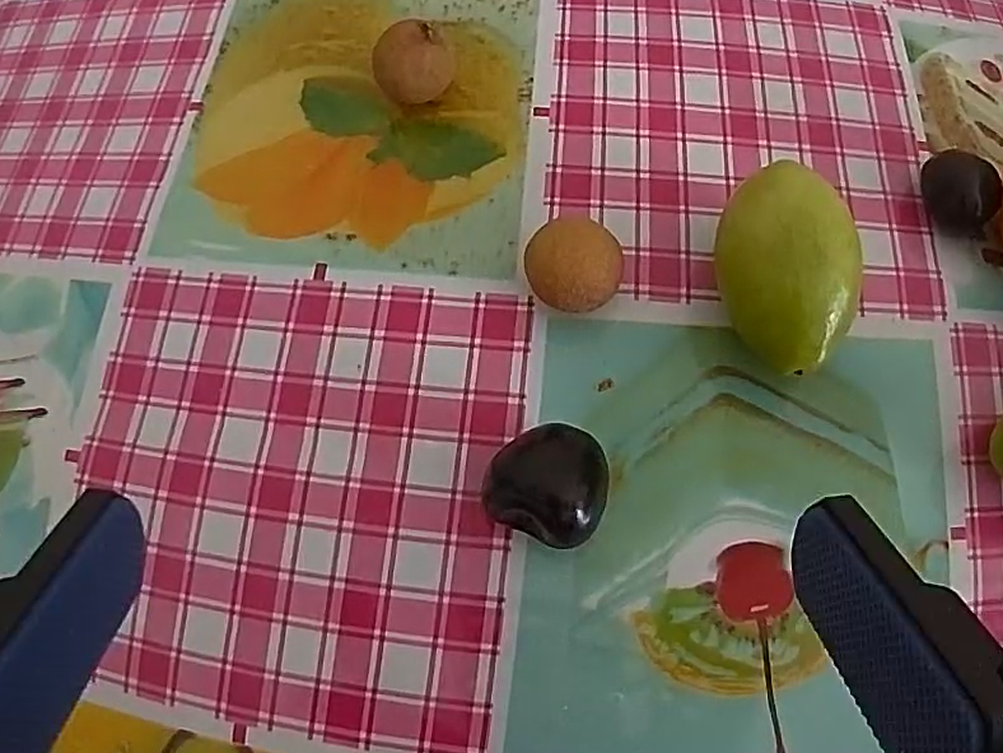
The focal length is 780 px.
Question: From the camera's perspective, is 'to the left of the brown round fruit at (573, 265)' a wrong description of where the green mango is?
Answer: yes

Question: Would nudging the green mango leftward in the camera's view give it more room from the brown round fruit at (573, 265)?
Answer: no

